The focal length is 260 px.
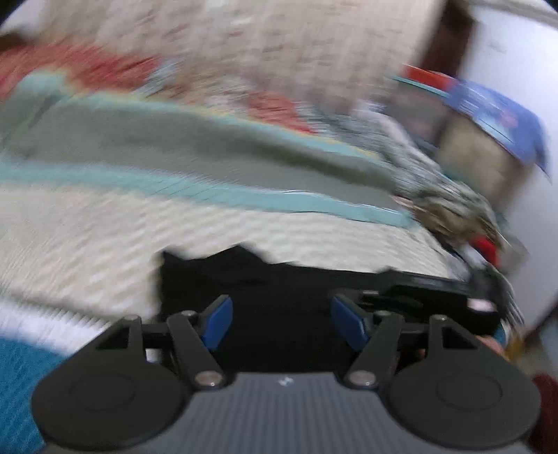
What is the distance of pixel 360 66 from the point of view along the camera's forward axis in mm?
1280

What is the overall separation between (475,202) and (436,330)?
73.3 centimetres

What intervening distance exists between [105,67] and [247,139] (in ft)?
2.380

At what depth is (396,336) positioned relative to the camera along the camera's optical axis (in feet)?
0.256

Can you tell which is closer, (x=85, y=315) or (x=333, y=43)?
(x=85, y=315)

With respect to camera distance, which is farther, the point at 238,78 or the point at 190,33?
the point at 238,78

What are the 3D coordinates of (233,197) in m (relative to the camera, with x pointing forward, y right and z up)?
(0.540, -0.110, 0.090)

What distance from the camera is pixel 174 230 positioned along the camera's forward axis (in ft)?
1.274

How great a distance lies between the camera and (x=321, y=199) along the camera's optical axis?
0.635m

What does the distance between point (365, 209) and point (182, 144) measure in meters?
0.523

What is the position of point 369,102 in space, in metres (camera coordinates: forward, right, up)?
(1.451, 0.542, 0.887)

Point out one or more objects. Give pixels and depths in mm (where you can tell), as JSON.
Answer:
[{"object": "bed", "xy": [105, 244], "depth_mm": 303}, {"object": "black pants", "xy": [279, 279]}]

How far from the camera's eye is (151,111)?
1.864 ft

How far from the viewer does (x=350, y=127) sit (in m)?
1.221

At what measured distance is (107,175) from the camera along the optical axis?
0.440 meters

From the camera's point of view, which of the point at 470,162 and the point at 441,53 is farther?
the point at 441,53

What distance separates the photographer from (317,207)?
594 mm

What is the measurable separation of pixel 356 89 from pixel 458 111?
72.2cm
